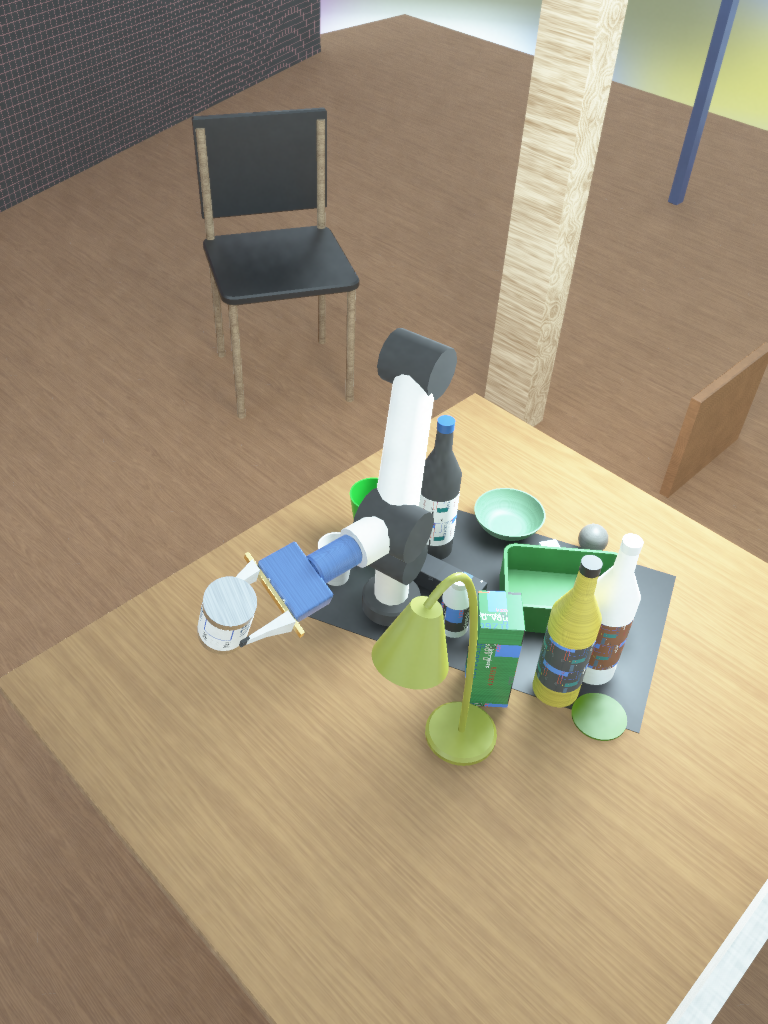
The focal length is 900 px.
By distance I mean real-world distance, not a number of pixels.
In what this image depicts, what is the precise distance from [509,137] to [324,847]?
180.13 inches

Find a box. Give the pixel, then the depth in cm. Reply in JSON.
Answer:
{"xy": [497, 647], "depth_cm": 134.5}

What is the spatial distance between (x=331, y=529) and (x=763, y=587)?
818 millimetres

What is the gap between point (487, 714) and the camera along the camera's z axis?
4.668ft

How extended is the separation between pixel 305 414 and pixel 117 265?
129.8 cm

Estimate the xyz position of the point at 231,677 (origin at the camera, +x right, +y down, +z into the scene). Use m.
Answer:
(-0.250, 0.272, 1.473)

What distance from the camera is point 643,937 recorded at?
1.195 metres

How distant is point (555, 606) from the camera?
53.25 inches

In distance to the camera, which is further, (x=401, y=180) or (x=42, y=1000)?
(x=401, y=180)

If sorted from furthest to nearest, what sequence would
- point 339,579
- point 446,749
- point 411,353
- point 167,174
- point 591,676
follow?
point 167,174 > point 339,579 > point 591,676 > point 446,749 > point 411,353

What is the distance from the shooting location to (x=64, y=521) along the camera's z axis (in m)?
2.638

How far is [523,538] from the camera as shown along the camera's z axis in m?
1.697

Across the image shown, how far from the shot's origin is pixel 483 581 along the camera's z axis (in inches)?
62.92

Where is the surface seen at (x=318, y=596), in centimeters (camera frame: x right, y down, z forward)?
(-8.4, 10.9, 115.2)

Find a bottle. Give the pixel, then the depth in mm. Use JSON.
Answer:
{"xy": [441, 489], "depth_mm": 1560}

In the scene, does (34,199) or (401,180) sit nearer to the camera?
(34,199)

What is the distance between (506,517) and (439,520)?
0.215 m

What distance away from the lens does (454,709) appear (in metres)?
1.424

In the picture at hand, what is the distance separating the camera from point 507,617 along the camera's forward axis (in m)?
1.333
